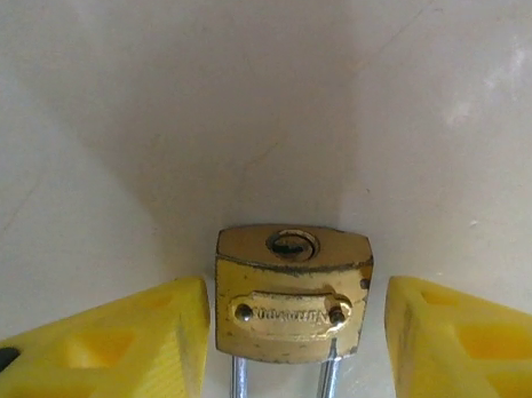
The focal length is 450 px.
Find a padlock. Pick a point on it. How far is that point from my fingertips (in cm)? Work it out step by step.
Where the fingertips would meet: pixel (297, 300), depth ≈ 9.4 cm
Padlock: pixel (293, 283), depth ≈ 8.1 cm
Forward = object depth - fingertip depth = 8.1 - 9.4 = -1.3 cm
Right of the fingertips ≈ -0.1 cm
Down from the fingertips ≈ -0.8 cm
Straight-line distance = sqrt(forward^2 + right^2 + down^2) = sqrt((-1.3)^2 + (-0.1)^2 + (-0.8)^2) = 1.5 cm
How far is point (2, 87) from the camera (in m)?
0.08
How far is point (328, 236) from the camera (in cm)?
8.9
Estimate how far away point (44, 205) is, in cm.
8.7
